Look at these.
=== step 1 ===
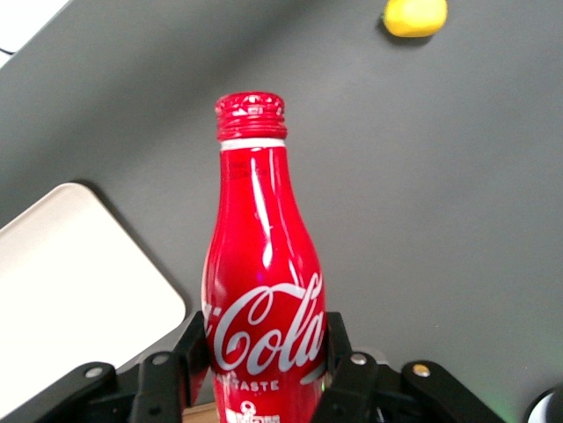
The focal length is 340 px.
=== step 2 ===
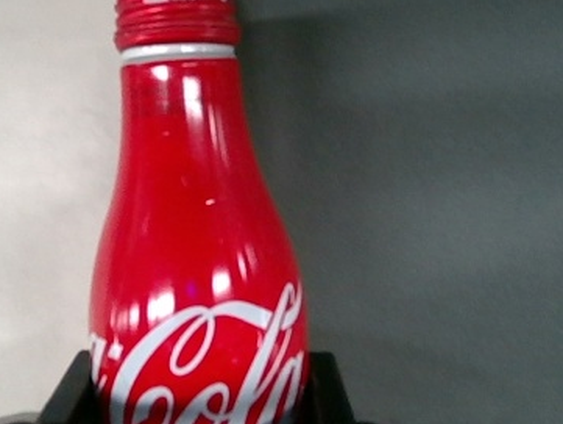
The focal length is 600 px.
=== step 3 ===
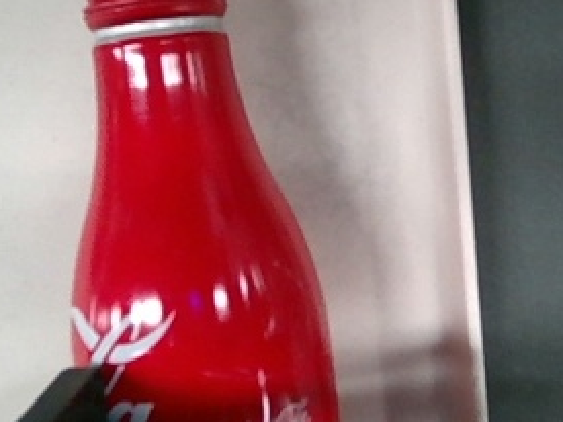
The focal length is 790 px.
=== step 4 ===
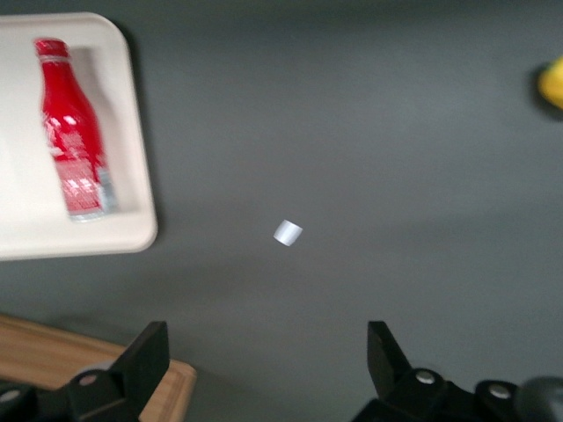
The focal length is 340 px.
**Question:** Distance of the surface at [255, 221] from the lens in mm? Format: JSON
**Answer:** {"result_mm": 425}

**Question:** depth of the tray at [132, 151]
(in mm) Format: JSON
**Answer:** {"result_mm": 400}

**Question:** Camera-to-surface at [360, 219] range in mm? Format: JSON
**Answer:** {"result_mm": 429}

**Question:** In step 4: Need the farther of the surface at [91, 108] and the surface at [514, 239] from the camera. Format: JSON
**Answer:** {"result": "surface at [514, 239]"}

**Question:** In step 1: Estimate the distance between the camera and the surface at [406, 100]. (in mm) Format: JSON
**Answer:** {"result_mm": 482}

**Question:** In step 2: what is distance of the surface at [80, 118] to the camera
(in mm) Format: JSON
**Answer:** {"result_mm": 195}

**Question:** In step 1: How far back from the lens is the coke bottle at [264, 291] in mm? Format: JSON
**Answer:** {"result_mm": 124}

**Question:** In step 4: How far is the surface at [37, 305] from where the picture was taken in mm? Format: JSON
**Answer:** {"result_mm": 442}

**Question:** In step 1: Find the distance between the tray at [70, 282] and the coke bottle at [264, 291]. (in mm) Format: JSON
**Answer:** {"result_mm": 501}

